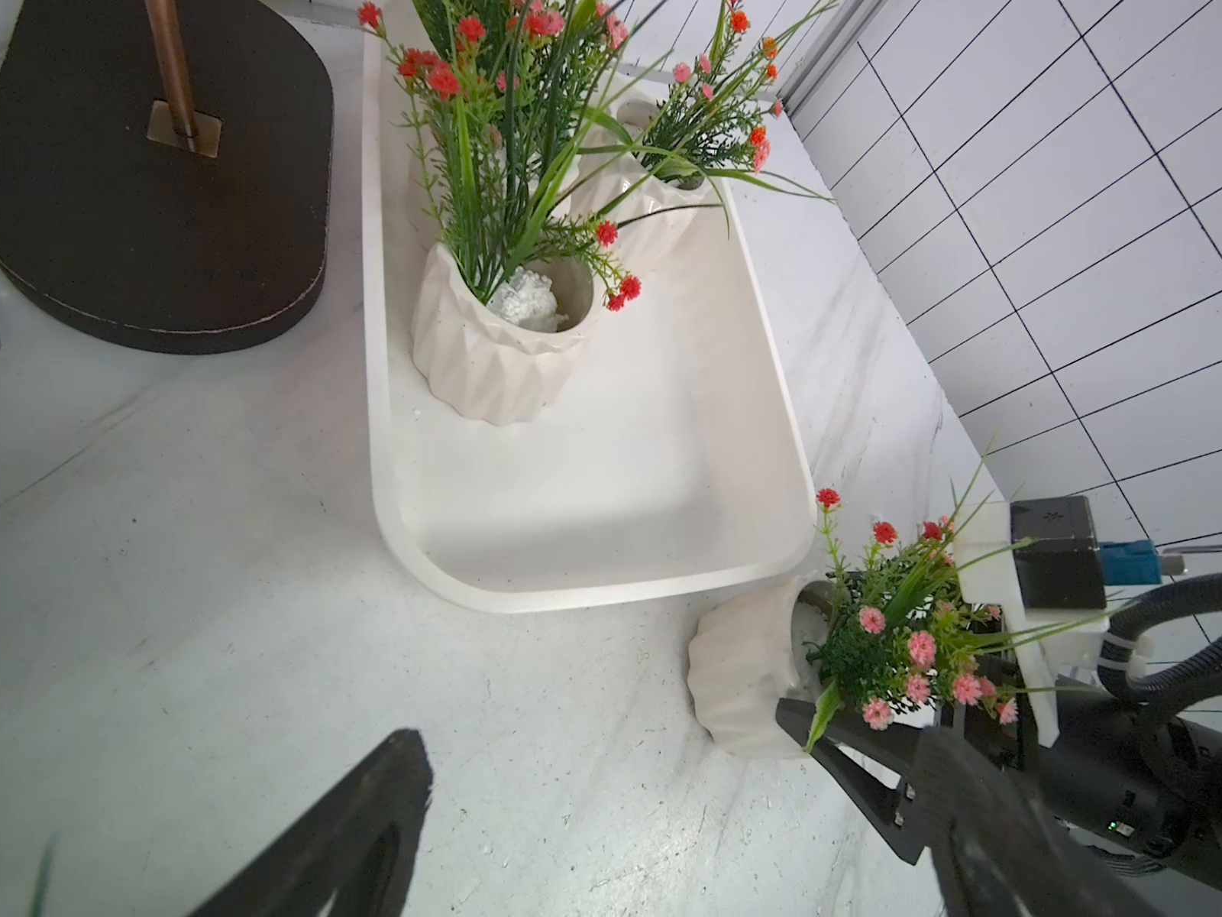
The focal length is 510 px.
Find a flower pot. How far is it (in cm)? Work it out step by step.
Location: (496, 367)
Edges: (412, 325), (583, 350)
Size in the image = √((583 - 412)² + (350 - 325)²) = 173 px
Actual size ≈ 9.0 cm
Depth = focal length × actual size / size in the image = 510 × 9.0 / 173 = 26.5 cm
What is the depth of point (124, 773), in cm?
18.3
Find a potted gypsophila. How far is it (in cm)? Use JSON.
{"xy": [690, 138], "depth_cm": 33.1}
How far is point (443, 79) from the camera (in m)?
0.19
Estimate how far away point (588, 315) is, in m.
0.26
